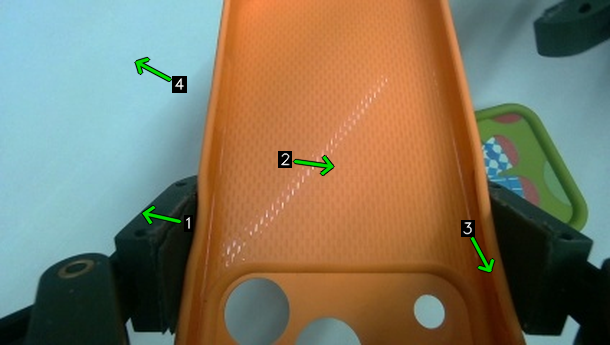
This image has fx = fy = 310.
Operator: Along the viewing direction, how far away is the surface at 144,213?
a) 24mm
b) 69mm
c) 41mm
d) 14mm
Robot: b
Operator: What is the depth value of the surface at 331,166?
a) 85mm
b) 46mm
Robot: a
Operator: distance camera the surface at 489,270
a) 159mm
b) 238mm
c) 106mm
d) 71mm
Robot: d
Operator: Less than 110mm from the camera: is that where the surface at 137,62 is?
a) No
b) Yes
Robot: a
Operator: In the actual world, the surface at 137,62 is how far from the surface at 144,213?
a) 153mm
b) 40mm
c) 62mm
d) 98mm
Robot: a
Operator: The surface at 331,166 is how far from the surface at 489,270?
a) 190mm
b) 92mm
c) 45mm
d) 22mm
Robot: c
